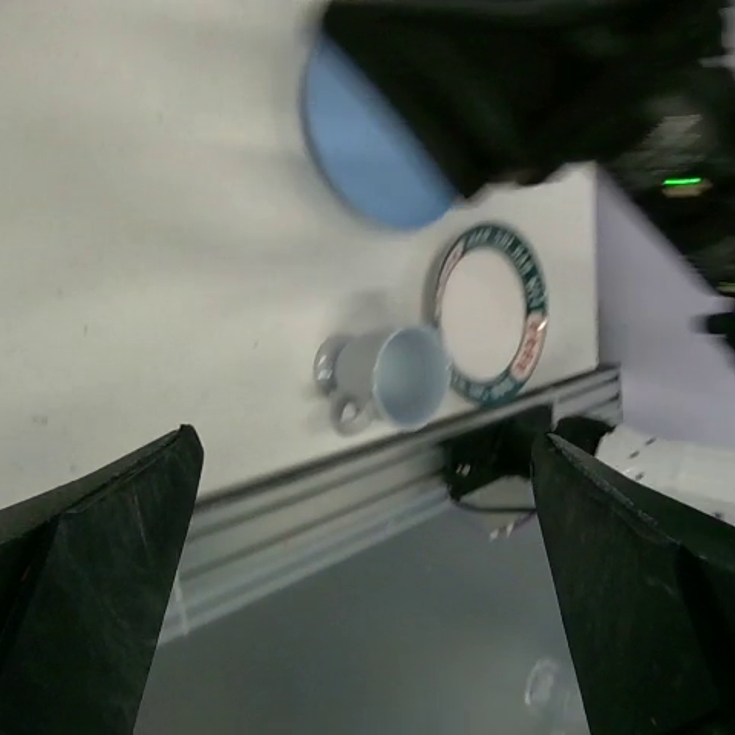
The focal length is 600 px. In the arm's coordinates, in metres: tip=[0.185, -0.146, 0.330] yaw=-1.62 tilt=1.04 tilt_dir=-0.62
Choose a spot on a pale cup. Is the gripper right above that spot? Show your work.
Pale cup: at (408, 374)
Going straight down, the gripper lands at: (40, 368)
Error right in the image: about 0.269 m
Error up in the image: about -0.010 m
Image right, in the arm's axes = (cos(yaw), sin(yaw)) = (cos(-1.62), sin(-1.62)) = (-0.049, -0.999)
Image up, in the arm's axes = (-sin(yaw), cos(yaw)) = (0.999, -0.049)
Move = error right * image right + error up * image up = 0.269 * (-0.049, -0.999) + (-0.010) * (0.999, -0.049) = (-0.023, -0.268) m
New position = tip + move = (0.185, -0.146) + (-0.023, -0.268) = (0.162, -0.414) m
Distance to move = sqrt((-0.023)^2 + (-0.268)^2) = 0.269 m
Lined up (within 0.02 m)? 0.269 >= 0.02, so no
